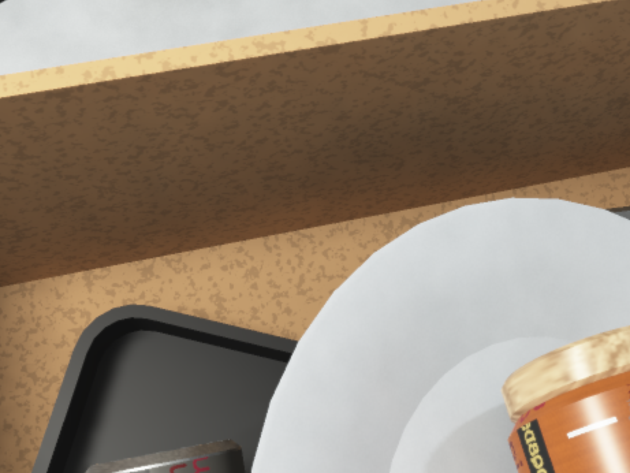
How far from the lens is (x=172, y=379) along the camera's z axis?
20.01 inches

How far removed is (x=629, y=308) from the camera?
0.378 metres

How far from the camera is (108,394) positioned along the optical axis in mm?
505

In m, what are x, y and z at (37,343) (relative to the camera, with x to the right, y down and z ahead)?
(-0.157, 0.061, 0.515)

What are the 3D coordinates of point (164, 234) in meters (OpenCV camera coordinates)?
(-0.083, -0.001, 0.498)

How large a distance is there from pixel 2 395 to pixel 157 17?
0.256 meters

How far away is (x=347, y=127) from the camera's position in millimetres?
412

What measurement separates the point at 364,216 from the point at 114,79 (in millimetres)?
242

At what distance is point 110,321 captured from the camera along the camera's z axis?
0.483m

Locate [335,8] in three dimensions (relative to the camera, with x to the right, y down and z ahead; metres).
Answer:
(0.014, -0.153, 0.593)

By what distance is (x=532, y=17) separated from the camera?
1.137ft

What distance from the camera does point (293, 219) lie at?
0.520m

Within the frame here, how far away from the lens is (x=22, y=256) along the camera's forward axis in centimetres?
48.4

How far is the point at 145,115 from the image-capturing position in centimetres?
36.0
